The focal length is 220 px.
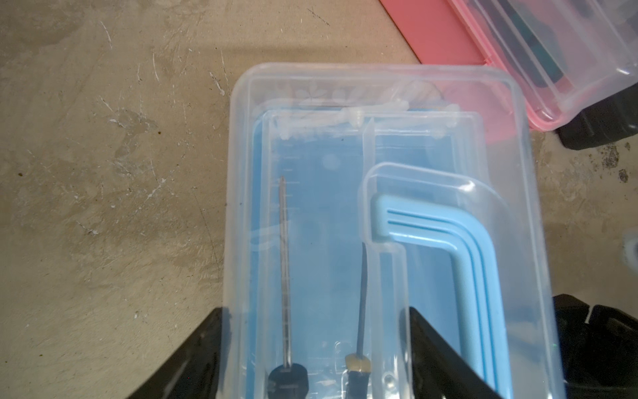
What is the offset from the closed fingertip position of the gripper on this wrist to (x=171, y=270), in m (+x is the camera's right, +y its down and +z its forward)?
(-0.126, 0.009, 0.099)

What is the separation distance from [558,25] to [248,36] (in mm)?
287

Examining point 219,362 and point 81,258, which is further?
point 81,258

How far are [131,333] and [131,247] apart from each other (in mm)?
65

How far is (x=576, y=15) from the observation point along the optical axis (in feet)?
0.615

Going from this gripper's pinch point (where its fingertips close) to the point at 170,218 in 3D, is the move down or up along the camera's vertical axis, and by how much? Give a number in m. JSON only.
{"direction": "up", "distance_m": 0.032}

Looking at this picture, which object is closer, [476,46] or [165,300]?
[165,300]

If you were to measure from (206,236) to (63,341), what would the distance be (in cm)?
12.4

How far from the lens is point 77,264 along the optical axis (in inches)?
7.13

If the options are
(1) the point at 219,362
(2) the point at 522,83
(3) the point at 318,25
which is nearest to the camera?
(1) the point at 219,362

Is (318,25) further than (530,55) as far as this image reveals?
Yes

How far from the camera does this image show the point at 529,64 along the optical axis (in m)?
0.201

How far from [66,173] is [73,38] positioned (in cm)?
11.9

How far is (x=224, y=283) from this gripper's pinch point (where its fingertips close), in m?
0.137

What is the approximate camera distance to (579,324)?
0.624 feet

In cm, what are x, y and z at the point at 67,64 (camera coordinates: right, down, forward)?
(-22.4, -11.2, 20.1)

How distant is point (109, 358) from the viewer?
0.177 meters

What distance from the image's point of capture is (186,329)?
0.624ft

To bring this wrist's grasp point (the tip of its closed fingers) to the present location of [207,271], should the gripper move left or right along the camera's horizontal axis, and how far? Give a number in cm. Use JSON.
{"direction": "left", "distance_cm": 9.8}

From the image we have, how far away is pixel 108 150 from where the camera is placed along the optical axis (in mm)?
197

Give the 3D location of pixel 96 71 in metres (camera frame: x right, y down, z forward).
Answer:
(-0.202, -0.107, 0.204)

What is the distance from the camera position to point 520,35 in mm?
200

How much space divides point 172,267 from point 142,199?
0.063 m

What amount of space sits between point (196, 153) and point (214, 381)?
0.182m

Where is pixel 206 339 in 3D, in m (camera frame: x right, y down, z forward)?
(-0.038, 0.046, 0.077)

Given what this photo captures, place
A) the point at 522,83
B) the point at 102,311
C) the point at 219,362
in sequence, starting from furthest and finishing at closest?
1. the point at 522,83
2. the point at 102,311
3. the point at 219,362

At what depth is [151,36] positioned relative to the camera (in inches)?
8.60
